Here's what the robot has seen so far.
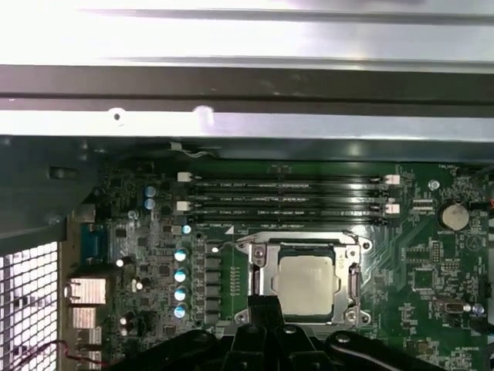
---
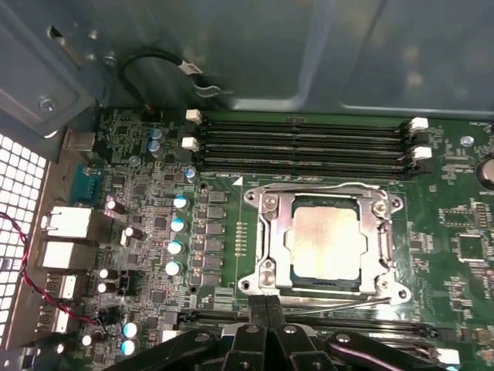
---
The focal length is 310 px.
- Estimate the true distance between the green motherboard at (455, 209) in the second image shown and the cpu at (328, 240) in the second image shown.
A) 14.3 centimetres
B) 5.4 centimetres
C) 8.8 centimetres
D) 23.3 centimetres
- C) 8.8 centimetres
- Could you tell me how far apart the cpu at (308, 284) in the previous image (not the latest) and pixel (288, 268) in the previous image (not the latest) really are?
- 1.9 centimetres
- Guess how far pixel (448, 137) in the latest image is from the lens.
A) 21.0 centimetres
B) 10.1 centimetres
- A) 21.0 centimetres
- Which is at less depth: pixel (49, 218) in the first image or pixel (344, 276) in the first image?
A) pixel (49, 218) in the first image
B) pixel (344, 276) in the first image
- A) pixel (49, 218) in the first image
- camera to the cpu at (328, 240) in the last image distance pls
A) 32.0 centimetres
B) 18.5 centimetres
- B) 18.5 centimetres
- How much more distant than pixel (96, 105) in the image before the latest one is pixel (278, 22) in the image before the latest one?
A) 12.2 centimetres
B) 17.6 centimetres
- B) 17.6 centimetres
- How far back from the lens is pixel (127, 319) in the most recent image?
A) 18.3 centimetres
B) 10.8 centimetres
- A) 18.3 centimetres
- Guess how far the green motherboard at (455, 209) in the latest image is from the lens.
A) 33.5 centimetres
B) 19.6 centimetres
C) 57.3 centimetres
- B) 19.6 centimetres
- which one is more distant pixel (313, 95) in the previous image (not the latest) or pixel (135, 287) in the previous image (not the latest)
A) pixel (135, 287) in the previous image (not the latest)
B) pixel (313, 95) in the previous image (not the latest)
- A) pixel (135, 287) in the previous image (not the latest)
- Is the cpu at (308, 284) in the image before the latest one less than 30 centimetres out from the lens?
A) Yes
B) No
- A) Yes
